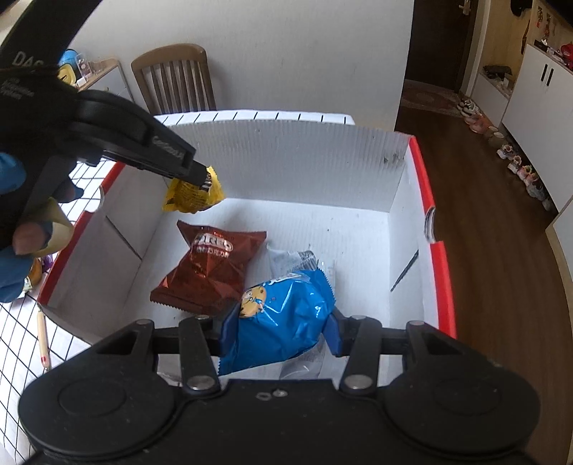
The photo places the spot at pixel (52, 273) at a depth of 0.15 meters.
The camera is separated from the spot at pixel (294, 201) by 0.31 meters.
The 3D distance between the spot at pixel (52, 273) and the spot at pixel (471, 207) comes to 1.69 meters.
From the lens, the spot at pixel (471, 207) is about 1.24 meters away.
